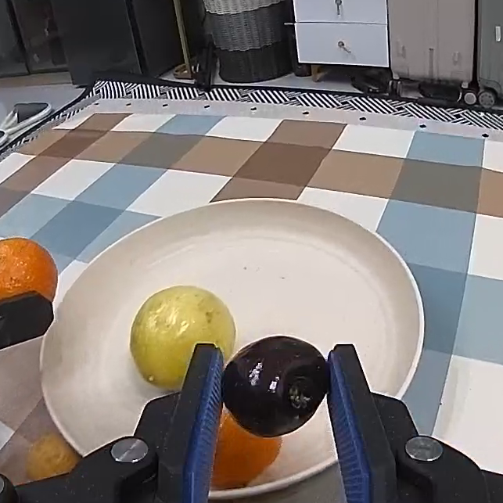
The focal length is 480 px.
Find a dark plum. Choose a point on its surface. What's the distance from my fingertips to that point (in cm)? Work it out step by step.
Where the fingertips would meet: pixel (277, 375), depth ~ 12.9 cm
Dark plum: pixel (273, 386), depth ~ 11.5 cm
Forward = object depth - fingertip depth = 11.5 - 12.9 = -1.4 cm
Right of the fingertips ~ -0.1 cm
Down from the fingertips ~ -0.1 cm
Distance = sqrt(forward**2 + right**2 + down**2) = sqrt((-1.4)**2 + (-0.1)**2 + (-0.1)**2) = 1.4 cm
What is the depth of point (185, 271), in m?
0.322
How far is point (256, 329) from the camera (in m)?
0.278
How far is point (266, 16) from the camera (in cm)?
189.7
